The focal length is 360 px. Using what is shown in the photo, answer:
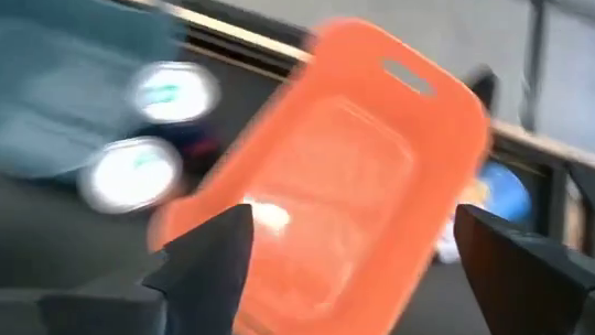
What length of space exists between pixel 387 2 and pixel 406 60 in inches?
53.13

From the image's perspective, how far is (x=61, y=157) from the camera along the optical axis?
381 millimetres

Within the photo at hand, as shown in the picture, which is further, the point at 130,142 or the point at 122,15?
the point at 122,15

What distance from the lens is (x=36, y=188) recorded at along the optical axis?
15.09 inches

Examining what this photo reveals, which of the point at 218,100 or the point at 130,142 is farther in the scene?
the point at 218,100

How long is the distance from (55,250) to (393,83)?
0.39 meters

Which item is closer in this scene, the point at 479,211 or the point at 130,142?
the point at 479,211

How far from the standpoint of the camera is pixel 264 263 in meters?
0.38

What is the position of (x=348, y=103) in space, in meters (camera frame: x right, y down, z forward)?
(0.064, -0.079, 0.434)

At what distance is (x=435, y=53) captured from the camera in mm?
1466

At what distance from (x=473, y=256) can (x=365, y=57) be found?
316 millimetres

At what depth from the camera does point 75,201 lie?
0.39 meters

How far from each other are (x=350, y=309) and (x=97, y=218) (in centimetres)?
27.9

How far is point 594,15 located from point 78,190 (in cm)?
225.4

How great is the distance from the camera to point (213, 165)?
40.3 cm

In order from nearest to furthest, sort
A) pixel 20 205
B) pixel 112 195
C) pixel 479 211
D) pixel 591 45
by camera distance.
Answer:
pixel 479 211
pixel 112 195
pixel 20 205
pixel 591 45

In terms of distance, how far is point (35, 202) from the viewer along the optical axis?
379 mm

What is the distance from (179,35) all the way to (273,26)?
117 mm

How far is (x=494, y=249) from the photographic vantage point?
0.268ft

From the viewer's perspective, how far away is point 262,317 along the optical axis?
364mm

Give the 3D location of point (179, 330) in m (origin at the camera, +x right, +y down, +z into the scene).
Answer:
(-0.021, 0.029, 0.065)

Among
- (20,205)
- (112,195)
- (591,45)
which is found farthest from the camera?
(591,45)

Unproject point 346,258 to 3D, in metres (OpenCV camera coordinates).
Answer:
(0.054, 0.099, 0.389)
